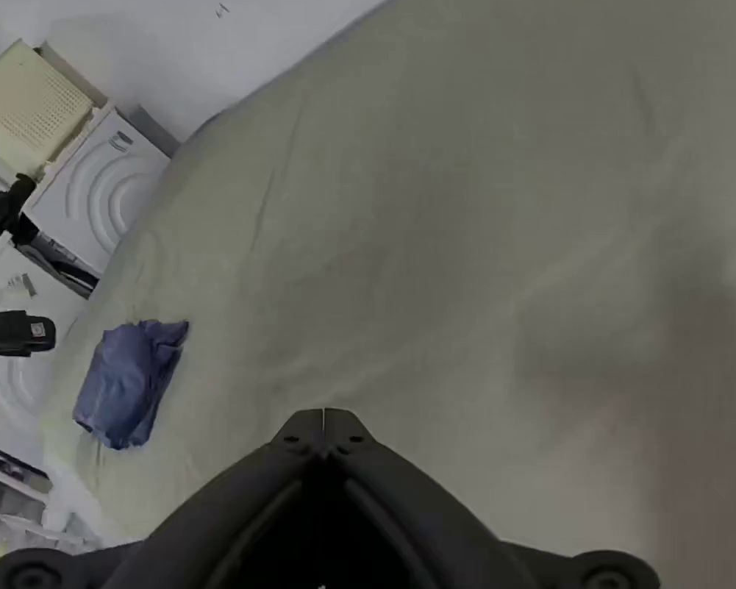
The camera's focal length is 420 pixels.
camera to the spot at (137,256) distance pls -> 90.8cm.
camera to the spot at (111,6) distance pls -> 99.8cm.
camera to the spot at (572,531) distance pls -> 16.6cm.
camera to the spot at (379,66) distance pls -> 60.3cm.
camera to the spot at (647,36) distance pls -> 26.7cm.
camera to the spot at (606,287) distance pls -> 21.7cm.
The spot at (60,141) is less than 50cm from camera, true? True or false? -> False.
